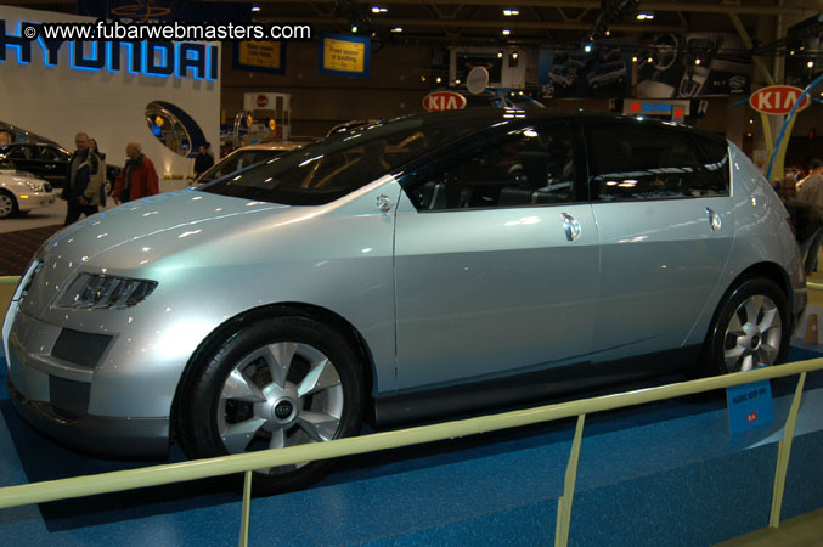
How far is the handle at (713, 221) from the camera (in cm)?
423.1
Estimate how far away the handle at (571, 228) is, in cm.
370.4
